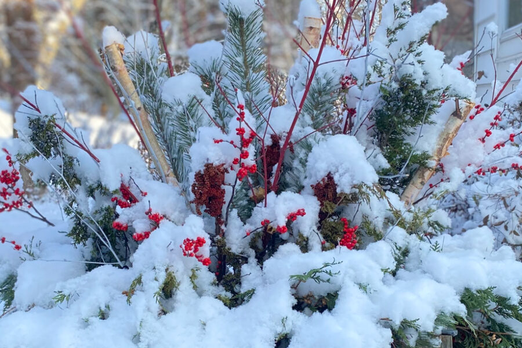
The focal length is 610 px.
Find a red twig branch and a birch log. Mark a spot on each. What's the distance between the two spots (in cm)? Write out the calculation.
Red twig branch: at (61, 129), depth ≈ 121.4 cm
Birch log: at (142, 113), depth ≈ 127.1 cm
Offset in the image plane ≈ 15.3 cm
Depth offset = 127.1 - 121.4 = 5.7 cm
Straight-line distance = sqrt(offset in the image plane^2 + depth offset^2) = sqrt(15.3^2 + 5.7^2) = 16.3 cm
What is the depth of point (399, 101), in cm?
121.4
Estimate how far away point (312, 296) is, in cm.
113.6
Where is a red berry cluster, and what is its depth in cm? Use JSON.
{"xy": [242, 148], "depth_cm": 112.6}
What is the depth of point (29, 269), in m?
1.236
